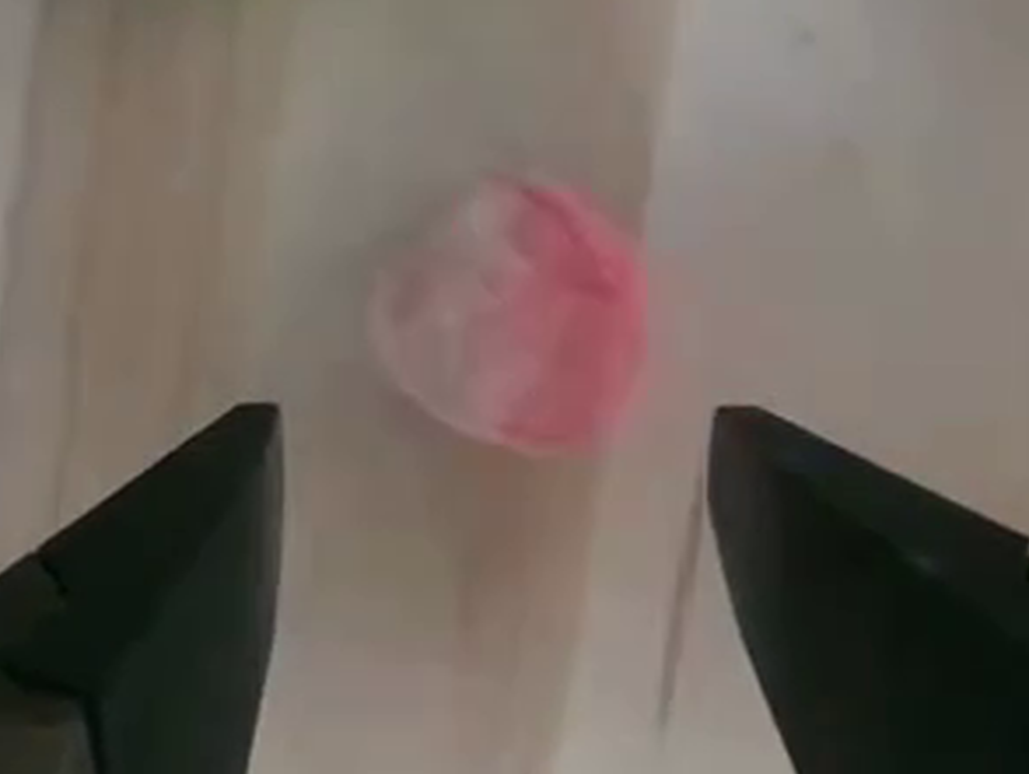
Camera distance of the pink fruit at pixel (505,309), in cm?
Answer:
12.7 cm
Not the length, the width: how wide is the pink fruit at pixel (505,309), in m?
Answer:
0.029 m
